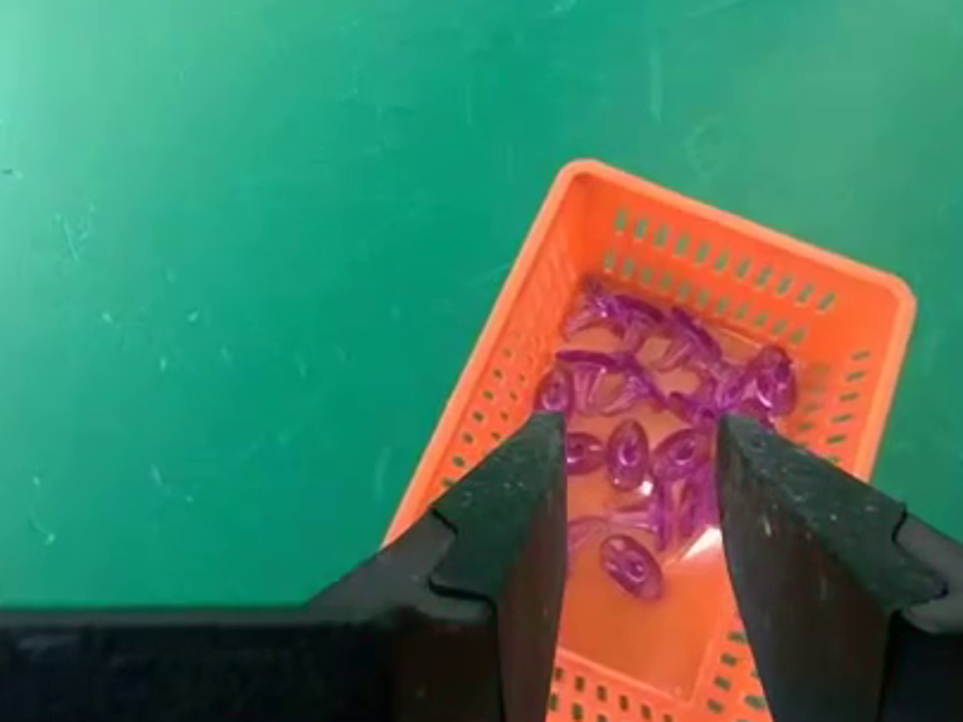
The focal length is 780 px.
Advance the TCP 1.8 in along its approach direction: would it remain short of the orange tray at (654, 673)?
yes

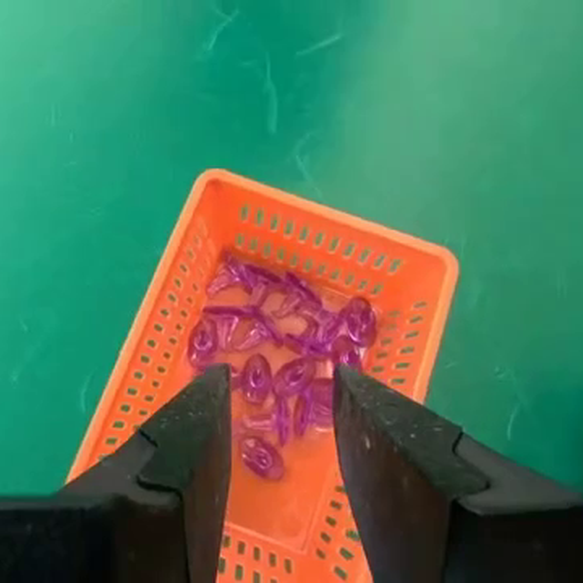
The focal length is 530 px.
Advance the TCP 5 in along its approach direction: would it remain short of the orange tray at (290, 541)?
no

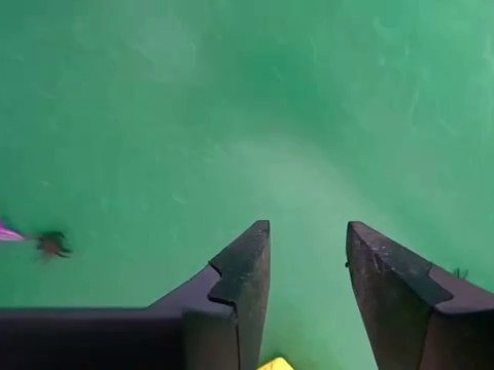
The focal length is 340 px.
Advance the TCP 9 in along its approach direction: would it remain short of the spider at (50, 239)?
no

